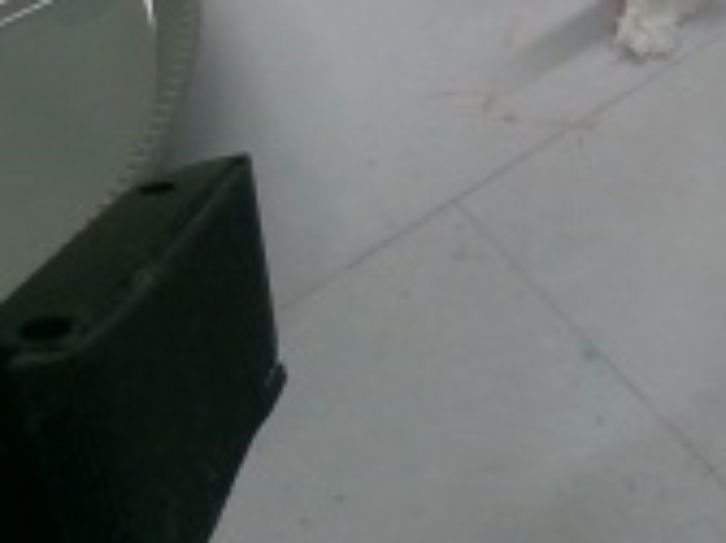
Relative to the camera, is the surface at (58, 384) nearer than the surface at (680, 384)? Write 1 for yes and 0 for no.
1

The surface at (54, 301) and the surface at (545, 527): which one is nearer to the camera? Tell me briefly.
The surface at (54, 301), it seems.

Which one's nearer, the surface at (293, 440) or the surface at (210, 145)? Tell me briefly.
Going with the surface at (293, 440).

How far into the scene is the surface at (2, 201), counting from the camera? (in metres) A rough figure will do. Tell me briefly.
Around 0.21 m.

